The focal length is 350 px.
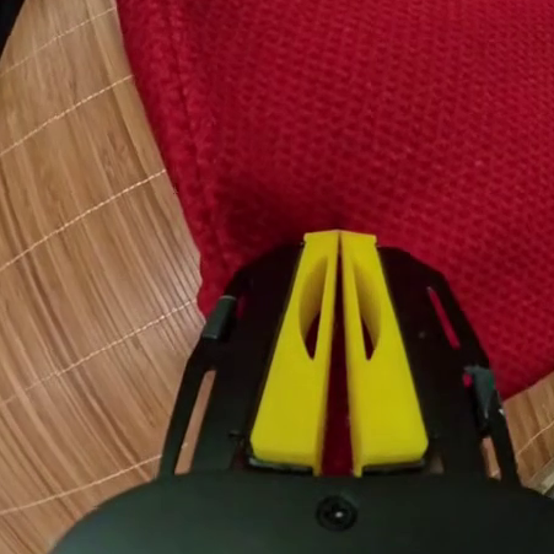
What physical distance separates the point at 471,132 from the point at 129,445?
31.3cm

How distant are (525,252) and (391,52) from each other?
15.3cm

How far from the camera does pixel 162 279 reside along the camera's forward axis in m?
0.219

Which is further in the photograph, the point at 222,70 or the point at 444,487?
the point at 222,70

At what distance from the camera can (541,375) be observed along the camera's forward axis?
0.187 m

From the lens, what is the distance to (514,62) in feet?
0.582

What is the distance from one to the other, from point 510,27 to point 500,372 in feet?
0.821

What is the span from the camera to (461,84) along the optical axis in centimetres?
17.9

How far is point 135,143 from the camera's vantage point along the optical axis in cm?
21.2

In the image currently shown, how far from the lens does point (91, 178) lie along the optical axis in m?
0.212

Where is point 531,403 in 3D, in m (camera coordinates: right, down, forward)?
(0.208, 0.114, 0.230)

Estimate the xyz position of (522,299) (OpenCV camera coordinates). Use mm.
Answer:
(155, 17, 184)

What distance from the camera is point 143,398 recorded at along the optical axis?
22.2cm

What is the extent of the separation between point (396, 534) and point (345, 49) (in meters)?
0.219

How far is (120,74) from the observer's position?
208 mm

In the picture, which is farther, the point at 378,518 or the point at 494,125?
the point at 494,125

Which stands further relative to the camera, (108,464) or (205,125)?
(108,464)

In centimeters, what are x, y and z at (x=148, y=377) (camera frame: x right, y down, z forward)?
(-8.7, 6.7, 22.2)

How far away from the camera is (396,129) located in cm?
18.2

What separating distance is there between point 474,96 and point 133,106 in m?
0.230

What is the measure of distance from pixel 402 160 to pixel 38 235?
0.245 metres
